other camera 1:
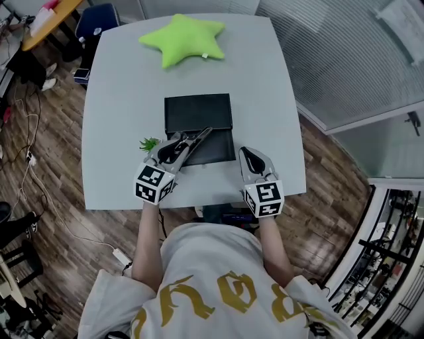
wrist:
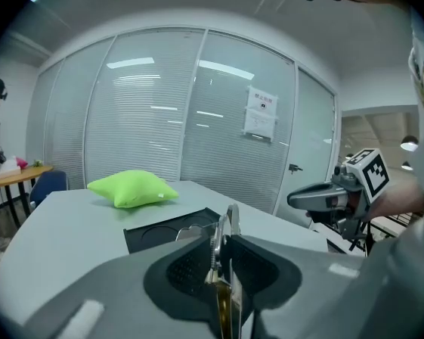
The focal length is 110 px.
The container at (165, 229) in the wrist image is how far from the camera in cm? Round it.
23 centimetres
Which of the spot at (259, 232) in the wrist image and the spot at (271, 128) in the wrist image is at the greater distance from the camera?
The spot at (271, 128) in the wrist image
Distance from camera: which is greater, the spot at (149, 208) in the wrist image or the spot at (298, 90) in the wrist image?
The spot at (298, 90) in the wrist image
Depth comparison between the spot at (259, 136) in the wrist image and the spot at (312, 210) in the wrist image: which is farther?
The spot at (259, 136) in the wrist image
